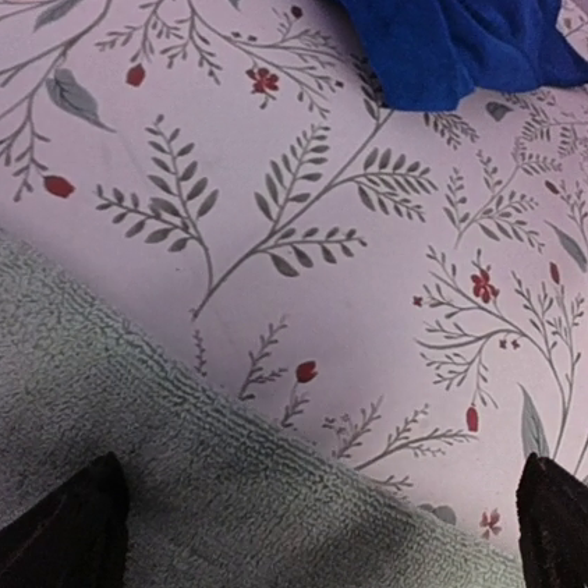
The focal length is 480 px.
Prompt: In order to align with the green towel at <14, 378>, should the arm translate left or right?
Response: left

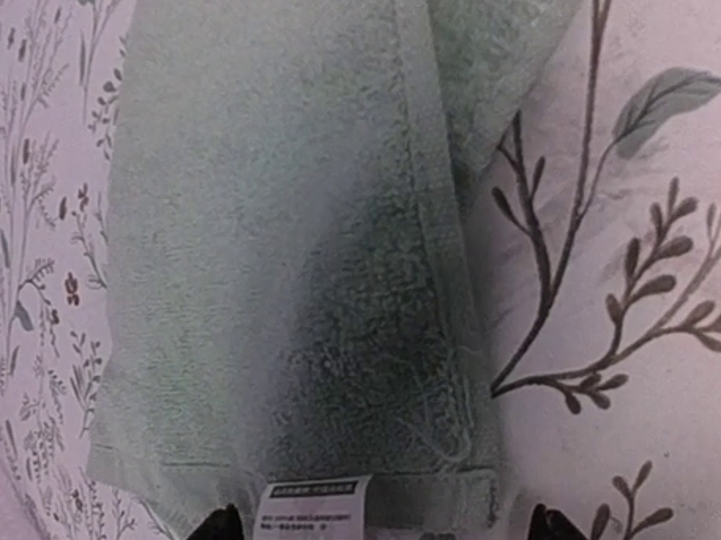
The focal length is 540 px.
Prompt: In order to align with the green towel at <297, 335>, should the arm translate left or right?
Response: left

